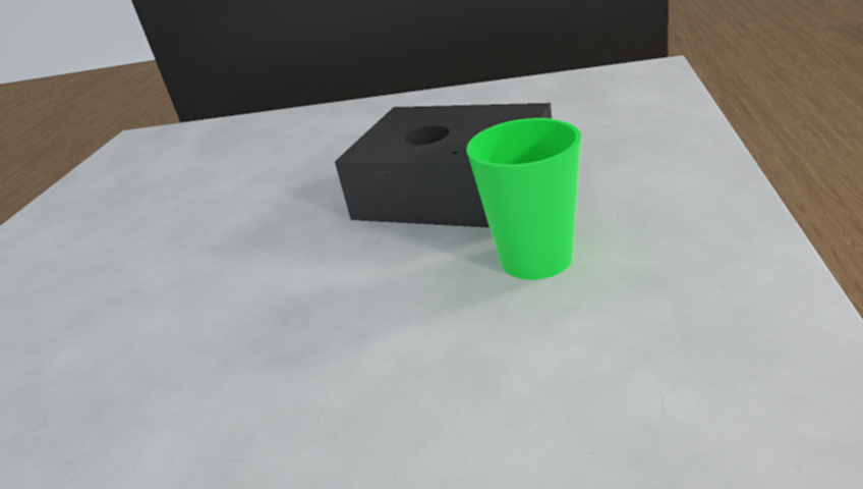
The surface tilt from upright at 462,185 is 0 deg.
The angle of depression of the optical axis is 31 deg.
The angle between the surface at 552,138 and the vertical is 7 deg.
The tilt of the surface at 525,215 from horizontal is 83 deg.
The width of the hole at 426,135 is 1.4 inches.
